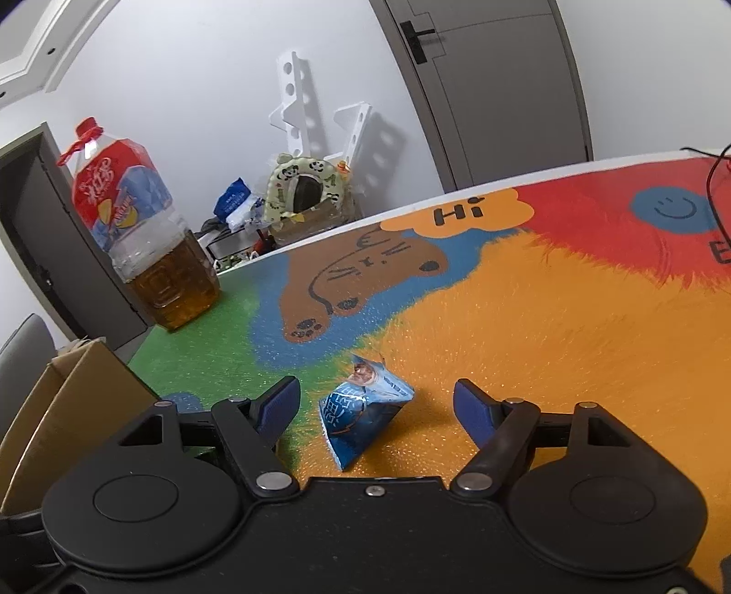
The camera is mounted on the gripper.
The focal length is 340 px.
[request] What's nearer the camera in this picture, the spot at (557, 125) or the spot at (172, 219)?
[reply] the spot at (172, 219)
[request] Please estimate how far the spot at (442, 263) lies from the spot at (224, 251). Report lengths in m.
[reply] 2.23 meters
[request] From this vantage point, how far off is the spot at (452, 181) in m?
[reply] 1.69 meters
